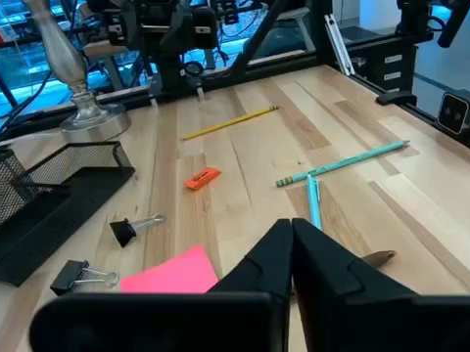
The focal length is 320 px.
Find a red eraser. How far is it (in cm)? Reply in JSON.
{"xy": [210, 172], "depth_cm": 43.1}
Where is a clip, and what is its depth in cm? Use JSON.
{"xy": [69, 279], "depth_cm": 29.8}
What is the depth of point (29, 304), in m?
0.297
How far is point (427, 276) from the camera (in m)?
0.254
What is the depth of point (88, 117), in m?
0.599
